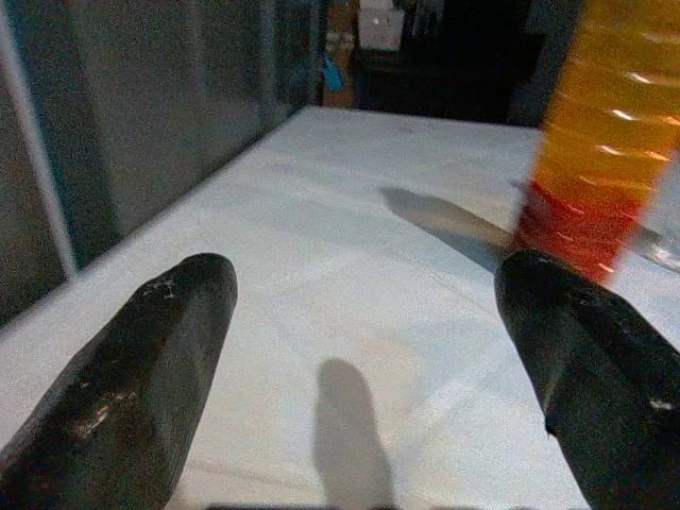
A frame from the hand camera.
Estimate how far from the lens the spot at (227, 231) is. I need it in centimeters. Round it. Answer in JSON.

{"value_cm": 30}

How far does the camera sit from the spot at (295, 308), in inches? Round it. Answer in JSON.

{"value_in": 9}

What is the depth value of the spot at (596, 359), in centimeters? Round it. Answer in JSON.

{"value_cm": 7}

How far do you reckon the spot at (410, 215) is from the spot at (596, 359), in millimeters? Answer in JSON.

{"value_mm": 293}

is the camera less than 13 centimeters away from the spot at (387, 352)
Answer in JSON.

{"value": false}

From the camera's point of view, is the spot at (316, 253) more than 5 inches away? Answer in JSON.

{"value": true}

